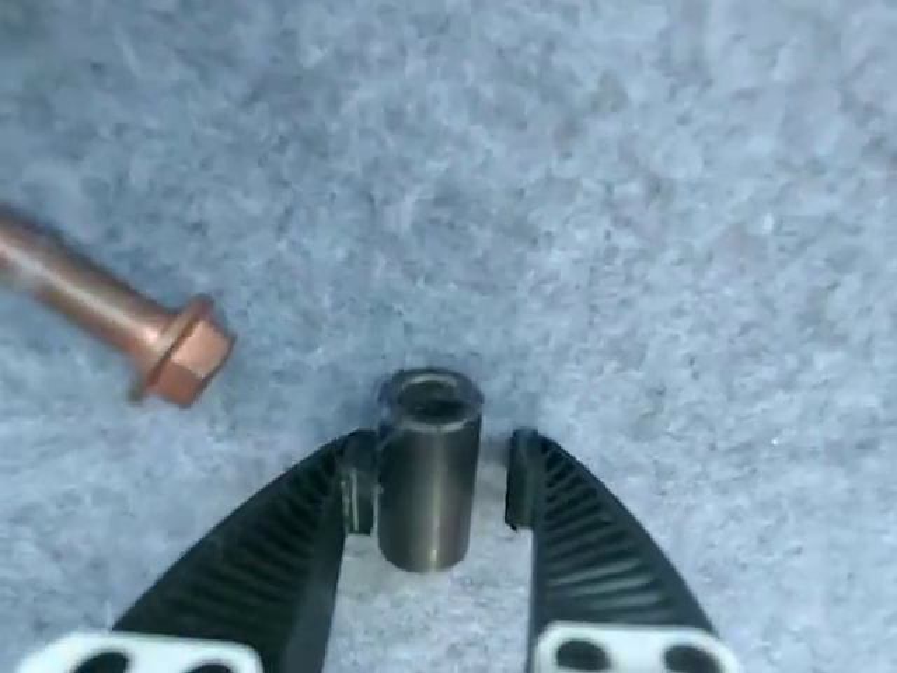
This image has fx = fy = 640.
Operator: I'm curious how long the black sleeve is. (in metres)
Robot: 0.037
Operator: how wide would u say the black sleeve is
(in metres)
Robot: 0.017
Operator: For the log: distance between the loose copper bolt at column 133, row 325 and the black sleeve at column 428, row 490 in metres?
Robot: 0.053
